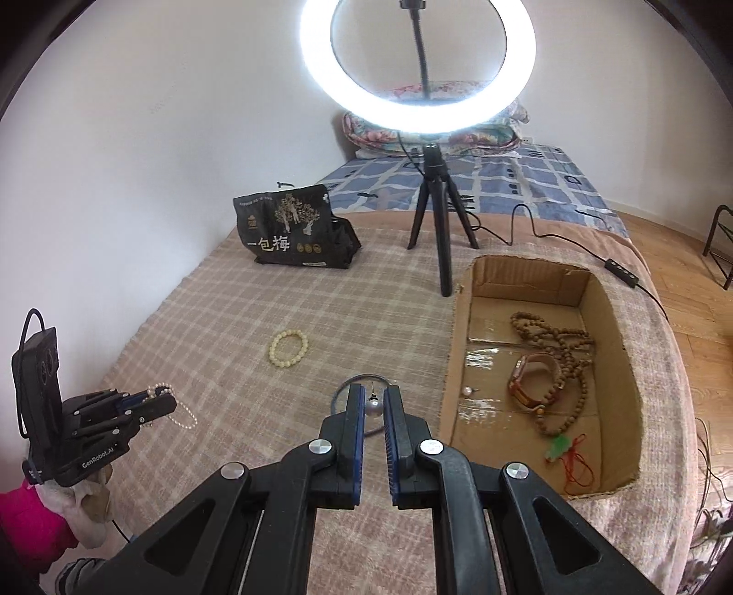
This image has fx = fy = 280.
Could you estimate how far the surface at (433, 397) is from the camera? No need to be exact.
11in

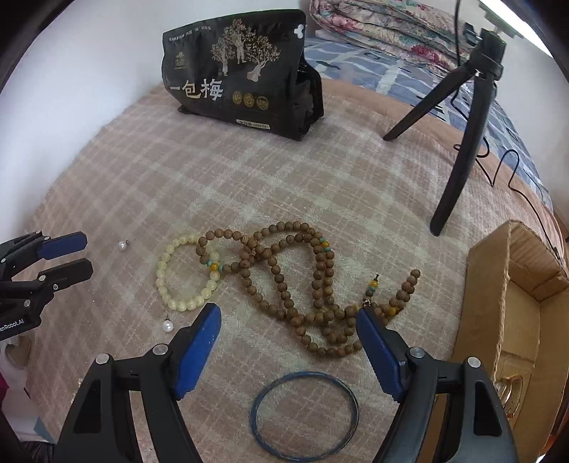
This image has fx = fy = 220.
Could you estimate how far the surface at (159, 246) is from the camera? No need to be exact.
7in

